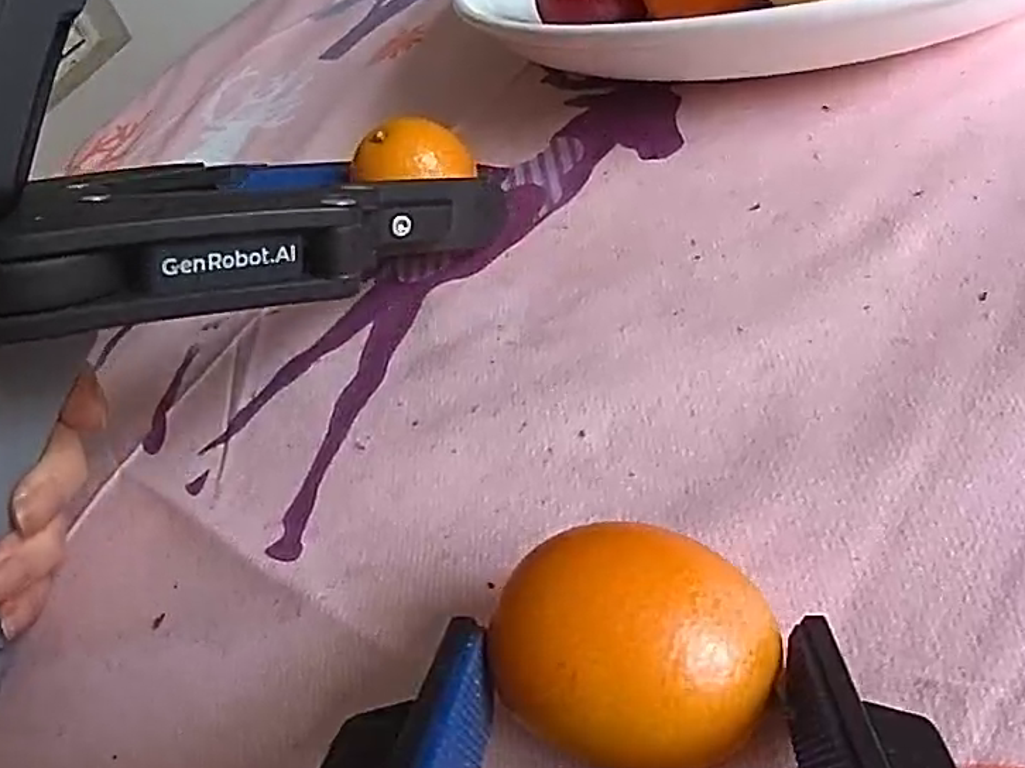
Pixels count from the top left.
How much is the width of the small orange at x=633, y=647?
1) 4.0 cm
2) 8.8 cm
1
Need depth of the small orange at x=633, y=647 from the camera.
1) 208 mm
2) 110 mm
2
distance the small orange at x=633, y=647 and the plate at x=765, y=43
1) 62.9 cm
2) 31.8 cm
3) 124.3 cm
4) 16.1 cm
4
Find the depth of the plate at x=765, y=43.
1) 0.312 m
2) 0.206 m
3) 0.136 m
2
